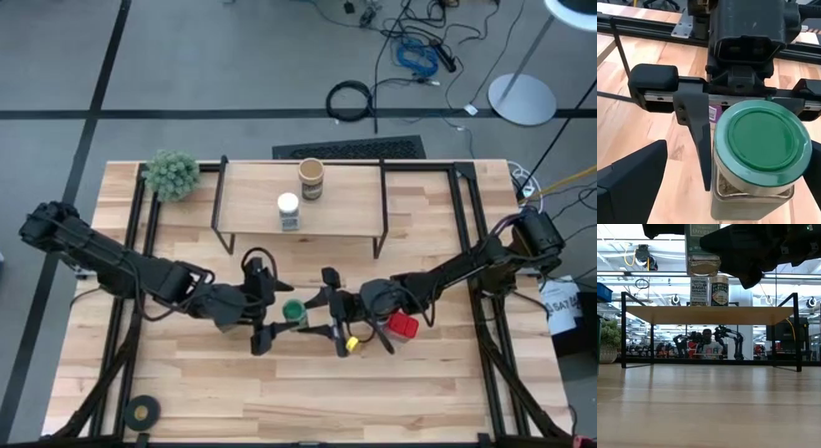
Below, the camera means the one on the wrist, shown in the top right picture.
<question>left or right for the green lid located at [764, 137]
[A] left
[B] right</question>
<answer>[B] right</answer>
